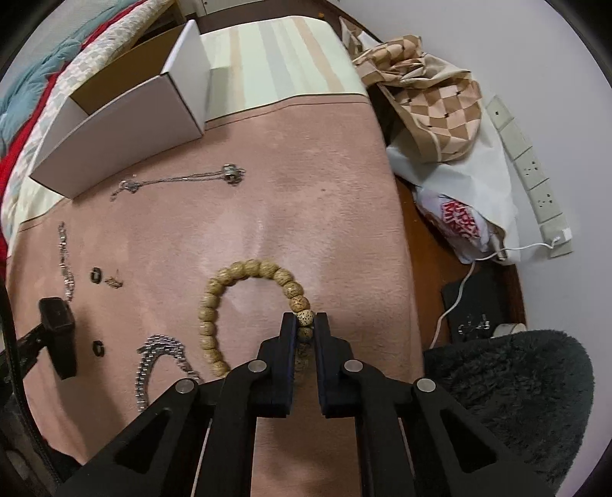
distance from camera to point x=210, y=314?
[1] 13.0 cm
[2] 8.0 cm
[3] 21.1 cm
[1] 13.0 cm
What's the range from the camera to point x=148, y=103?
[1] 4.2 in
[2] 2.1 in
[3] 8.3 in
[1] 4.2 in
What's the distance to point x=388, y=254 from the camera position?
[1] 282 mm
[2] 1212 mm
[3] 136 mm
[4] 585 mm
[3] 136 mm
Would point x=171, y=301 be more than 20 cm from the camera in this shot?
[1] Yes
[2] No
[2] No
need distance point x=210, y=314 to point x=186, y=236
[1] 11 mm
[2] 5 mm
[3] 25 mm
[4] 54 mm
[4] 54 mm
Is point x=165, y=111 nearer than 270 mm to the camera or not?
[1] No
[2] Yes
[2] Yes
